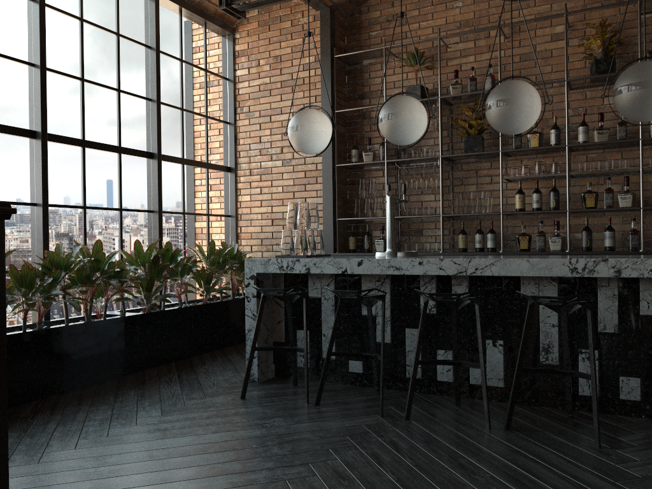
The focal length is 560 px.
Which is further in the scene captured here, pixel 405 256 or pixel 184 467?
pixel 405 256

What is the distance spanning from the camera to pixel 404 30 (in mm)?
5989

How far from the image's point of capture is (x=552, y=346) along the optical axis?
334 cm

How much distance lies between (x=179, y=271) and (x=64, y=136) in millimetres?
1509

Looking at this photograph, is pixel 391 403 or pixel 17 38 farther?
pixel 17 38

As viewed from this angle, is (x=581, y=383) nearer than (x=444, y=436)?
No

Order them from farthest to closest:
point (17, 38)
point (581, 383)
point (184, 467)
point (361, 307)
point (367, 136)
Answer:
point (367, 136) > point (17, 38) > point (361, 307) > point (581, 383) > point (184, 467)

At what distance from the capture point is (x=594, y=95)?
5155 mm

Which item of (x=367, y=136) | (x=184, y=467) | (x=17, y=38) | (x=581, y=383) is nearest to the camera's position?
(x=184, y=467)

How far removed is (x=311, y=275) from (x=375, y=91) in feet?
9.47

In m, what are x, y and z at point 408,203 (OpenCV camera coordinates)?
(0.87, -0.44, 5.98)

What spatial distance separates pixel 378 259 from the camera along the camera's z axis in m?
3.63

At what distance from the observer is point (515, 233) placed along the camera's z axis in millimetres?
5487

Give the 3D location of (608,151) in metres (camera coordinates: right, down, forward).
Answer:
(2.55, -0.84, 5.11)

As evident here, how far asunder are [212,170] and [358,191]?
5.42 feet

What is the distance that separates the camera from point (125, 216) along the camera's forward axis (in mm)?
5143

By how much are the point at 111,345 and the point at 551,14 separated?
4.87 m

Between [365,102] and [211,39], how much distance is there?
1.86 meters

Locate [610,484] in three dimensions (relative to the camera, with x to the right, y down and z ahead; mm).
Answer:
(1162, 980, 2308)

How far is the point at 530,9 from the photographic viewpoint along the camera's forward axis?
5406 mm

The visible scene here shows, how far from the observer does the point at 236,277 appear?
6221 mm

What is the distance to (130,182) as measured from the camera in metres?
5.20

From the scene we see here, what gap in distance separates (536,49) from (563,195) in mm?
1423
